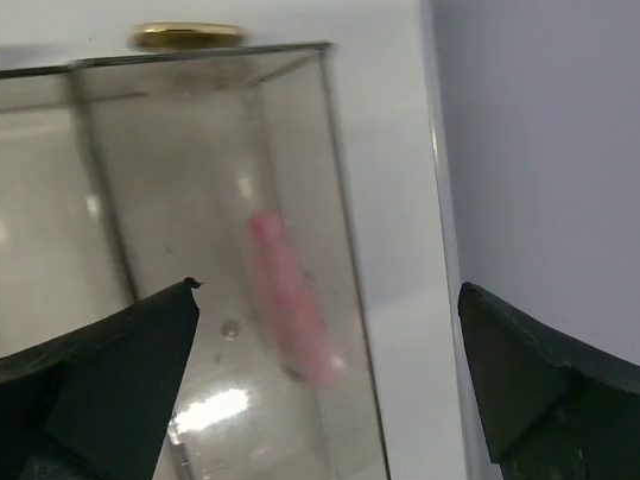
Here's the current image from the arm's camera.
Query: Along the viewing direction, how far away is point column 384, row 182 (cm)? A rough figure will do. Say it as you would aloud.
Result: Twenty-five centimetres.
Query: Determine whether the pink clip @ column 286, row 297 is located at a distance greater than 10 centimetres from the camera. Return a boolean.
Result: True
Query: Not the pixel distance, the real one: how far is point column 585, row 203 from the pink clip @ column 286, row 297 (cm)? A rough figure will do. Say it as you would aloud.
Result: Seventeen centimetres.
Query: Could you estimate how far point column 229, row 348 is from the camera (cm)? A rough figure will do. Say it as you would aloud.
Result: Twenty-two centimetres.
